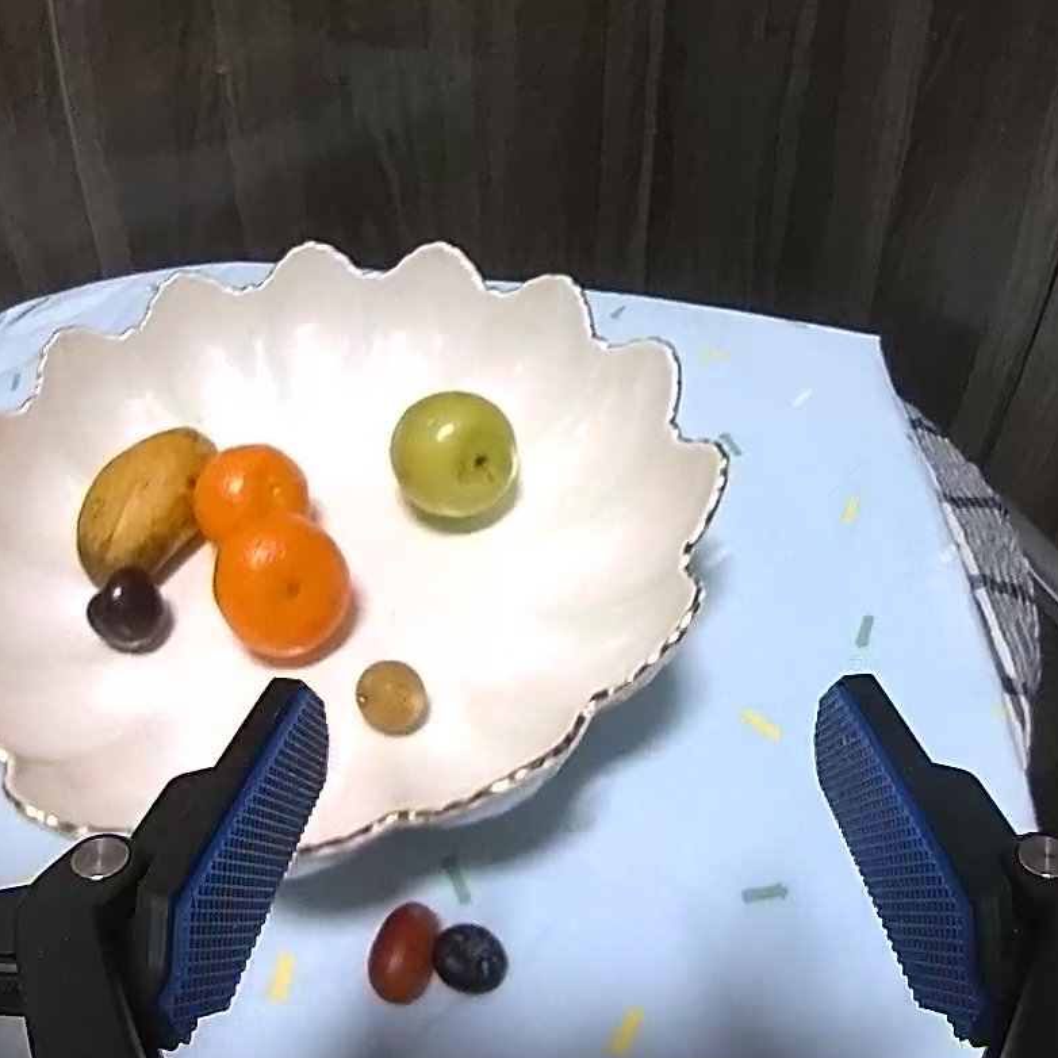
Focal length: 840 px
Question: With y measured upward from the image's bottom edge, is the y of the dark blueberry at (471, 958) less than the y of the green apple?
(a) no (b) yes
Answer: b

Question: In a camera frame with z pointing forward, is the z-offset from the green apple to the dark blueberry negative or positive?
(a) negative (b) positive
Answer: a

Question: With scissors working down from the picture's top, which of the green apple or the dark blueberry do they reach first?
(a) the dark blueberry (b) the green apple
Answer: b

